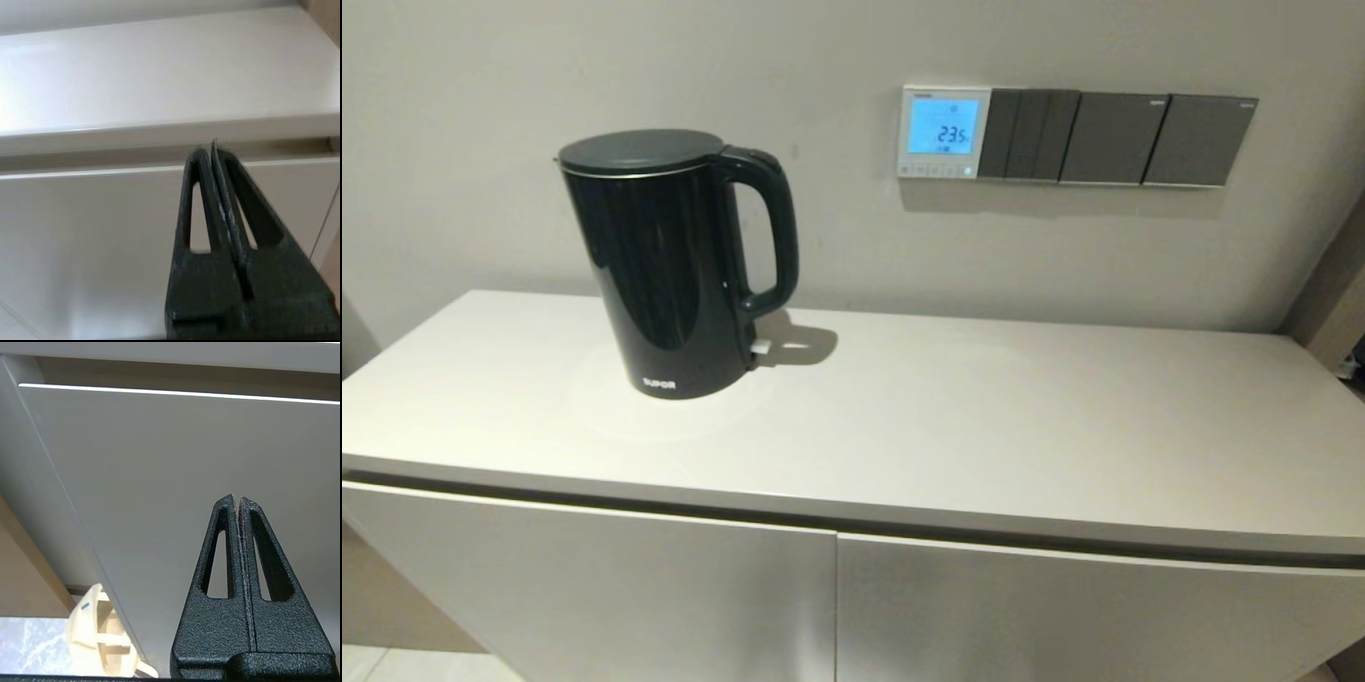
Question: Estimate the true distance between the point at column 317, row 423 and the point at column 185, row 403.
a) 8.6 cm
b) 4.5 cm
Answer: a

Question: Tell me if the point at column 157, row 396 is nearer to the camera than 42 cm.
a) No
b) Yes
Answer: b

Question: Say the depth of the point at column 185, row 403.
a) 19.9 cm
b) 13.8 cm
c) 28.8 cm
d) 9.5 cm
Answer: a

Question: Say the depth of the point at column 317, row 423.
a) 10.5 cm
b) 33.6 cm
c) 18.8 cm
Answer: c

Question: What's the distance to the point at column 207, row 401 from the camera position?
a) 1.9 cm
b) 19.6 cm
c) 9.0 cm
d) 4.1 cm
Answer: b

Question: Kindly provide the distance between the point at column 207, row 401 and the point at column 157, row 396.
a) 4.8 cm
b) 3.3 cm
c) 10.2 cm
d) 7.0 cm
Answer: b

